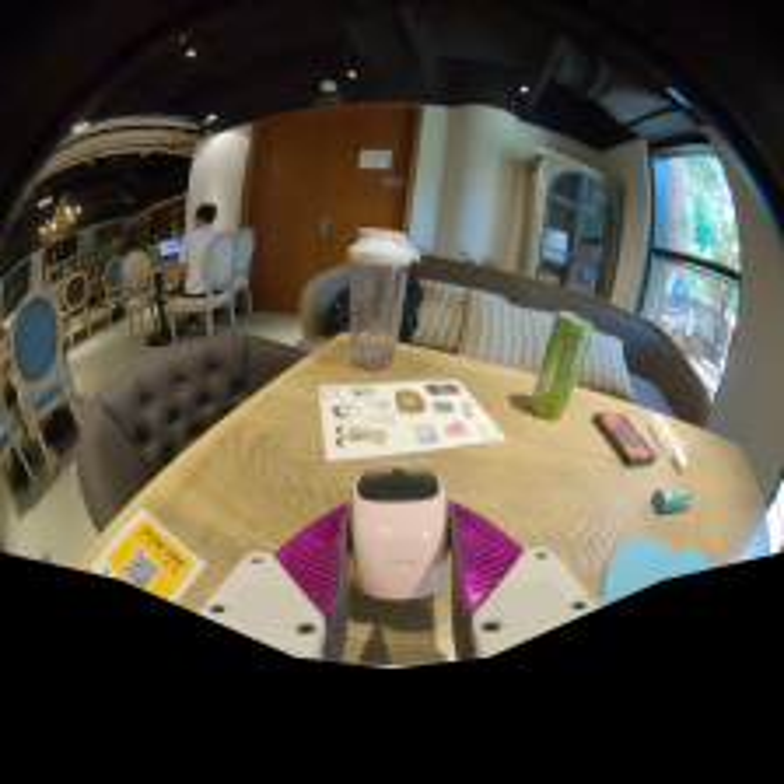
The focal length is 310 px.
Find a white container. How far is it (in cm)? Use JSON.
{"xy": [379, 260], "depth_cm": 39.8}
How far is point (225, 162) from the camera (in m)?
2.382
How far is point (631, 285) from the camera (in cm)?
172.9
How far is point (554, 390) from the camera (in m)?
0.392
